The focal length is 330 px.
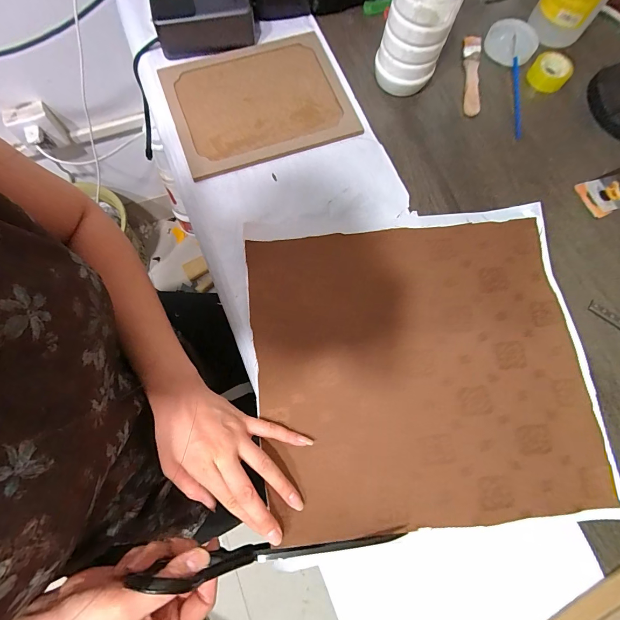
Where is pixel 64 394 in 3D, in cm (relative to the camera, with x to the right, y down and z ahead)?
(-17.3, 6.0, 22.3)

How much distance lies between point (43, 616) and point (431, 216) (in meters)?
0.520

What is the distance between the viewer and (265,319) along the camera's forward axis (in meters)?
0.382

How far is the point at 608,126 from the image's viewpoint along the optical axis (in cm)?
47.1

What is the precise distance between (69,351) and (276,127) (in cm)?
36.7

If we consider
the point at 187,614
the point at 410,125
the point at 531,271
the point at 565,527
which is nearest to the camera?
the point at 187,614

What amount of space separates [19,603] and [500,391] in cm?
43.5

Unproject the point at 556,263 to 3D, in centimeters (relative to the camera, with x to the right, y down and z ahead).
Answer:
(29.7, -5.5, 42.0)

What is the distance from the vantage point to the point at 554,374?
37.6 cm

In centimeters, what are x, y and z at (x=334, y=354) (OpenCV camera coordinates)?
(2.6, 5.1, 37.0)

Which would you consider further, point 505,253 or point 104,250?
point 505,253

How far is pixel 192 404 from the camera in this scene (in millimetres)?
320

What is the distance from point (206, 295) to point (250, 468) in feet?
1.212

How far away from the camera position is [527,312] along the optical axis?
398mm

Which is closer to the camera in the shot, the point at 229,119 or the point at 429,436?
the point at 429,436

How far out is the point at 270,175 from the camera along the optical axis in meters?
0.430

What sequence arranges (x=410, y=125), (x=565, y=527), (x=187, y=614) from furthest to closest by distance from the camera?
(x=410, y=125) > (x=565, y=527) > (x=187, y=614)

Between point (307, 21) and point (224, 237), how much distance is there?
0.362 metres

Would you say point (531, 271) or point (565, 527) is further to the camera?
point (531, 271)

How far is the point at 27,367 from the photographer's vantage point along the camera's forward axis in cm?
20.2

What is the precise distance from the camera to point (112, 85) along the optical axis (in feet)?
2.357

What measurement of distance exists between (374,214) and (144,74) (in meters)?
0.400

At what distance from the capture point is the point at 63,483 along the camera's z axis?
0.208 meters
